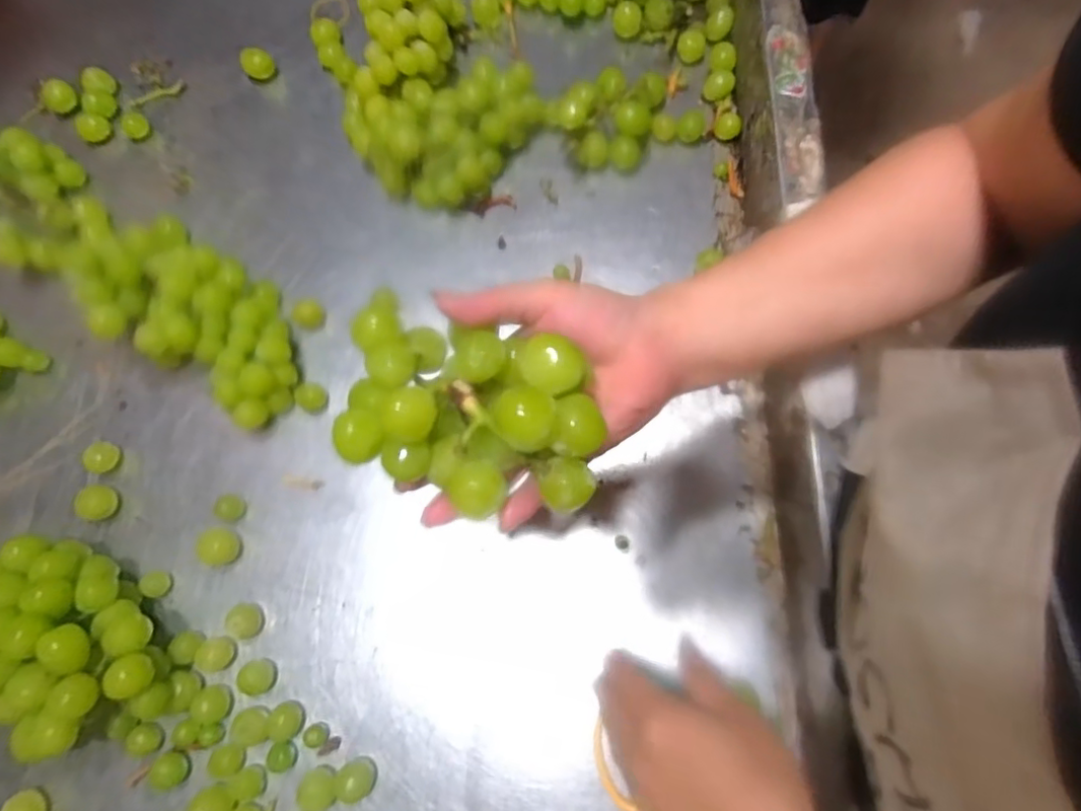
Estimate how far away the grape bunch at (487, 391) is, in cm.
27.2
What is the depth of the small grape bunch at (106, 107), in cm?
60.1
